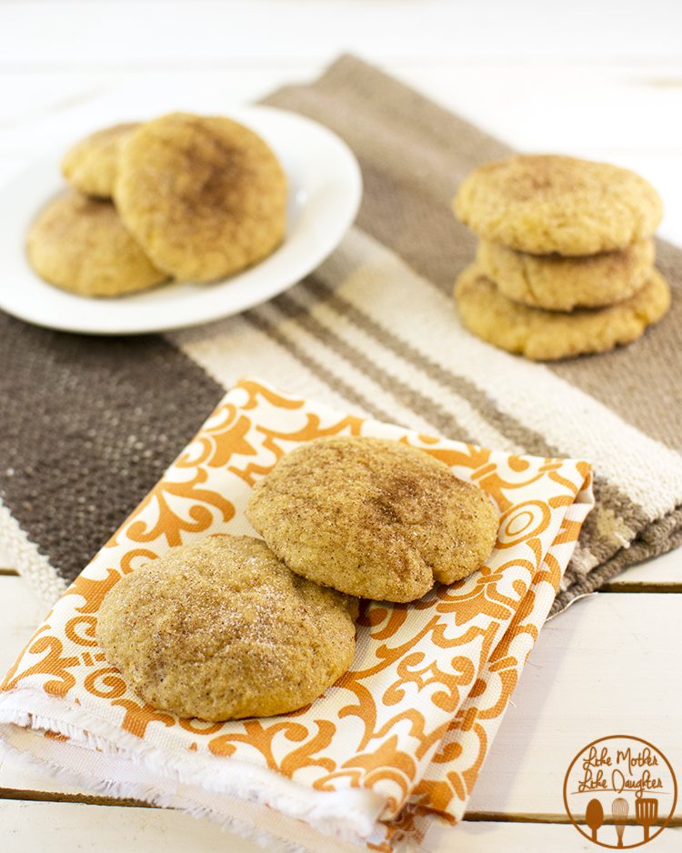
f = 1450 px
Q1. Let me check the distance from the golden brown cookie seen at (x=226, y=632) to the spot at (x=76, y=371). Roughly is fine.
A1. Approximately 21 cm.

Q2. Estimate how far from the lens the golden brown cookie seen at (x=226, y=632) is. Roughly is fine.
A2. 41 cm or so.

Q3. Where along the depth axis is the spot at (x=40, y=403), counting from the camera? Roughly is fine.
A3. The depth is 57 cm.

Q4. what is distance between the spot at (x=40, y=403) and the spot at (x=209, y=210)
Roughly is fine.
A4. Best guess: 10 cm.

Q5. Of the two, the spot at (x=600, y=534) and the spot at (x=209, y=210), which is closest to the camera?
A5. The spot at (x=600, y=534), I think.

